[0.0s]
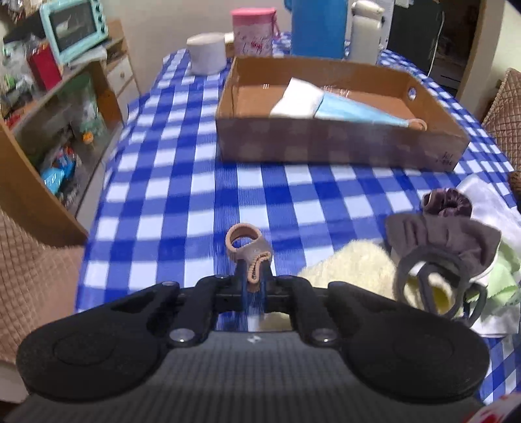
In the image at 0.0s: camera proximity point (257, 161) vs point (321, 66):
point (257, 161)
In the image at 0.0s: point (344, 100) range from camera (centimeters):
37.2
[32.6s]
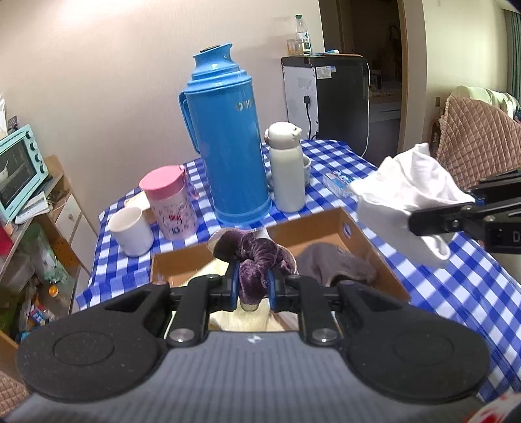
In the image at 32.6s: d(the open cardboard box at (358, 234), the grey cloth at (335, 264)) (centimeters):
9.6
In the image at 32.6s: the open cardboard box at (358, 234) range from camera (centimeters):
36.4
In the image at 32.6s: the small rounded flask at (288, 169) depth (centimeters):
46.7
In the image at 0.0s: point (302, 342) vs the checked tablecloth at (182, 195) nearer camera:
point (302, 342)
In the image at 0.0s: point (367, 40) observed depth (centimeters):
39.0
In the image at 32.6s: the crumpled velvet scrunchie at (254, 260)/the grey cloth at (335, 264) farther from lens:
grey cloth
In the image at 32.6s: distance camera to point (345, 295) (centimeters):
8.3
